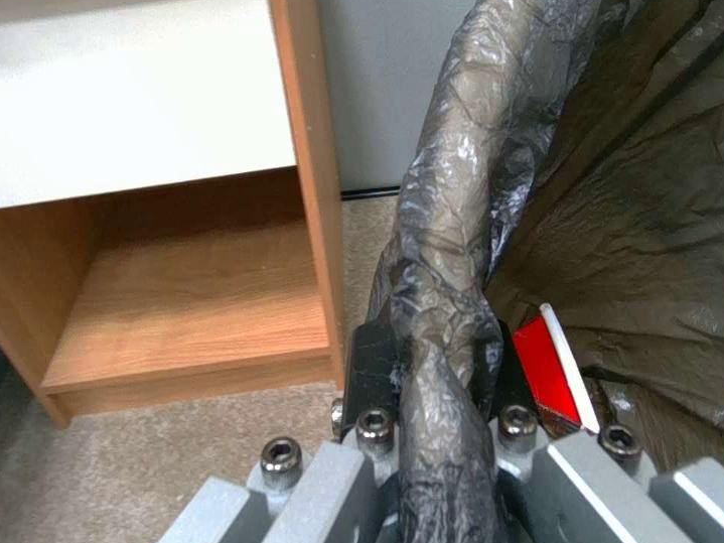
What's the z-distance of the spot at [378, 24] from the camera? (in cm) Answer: 71.3 cm
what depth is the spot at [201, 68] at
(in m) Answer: 0.415 m
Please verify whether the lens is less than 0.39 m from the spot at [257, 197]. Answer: No
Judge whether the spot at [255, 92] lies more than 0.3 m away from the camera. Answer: Yes
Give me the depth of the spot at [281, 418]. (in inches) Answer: 25.1 in
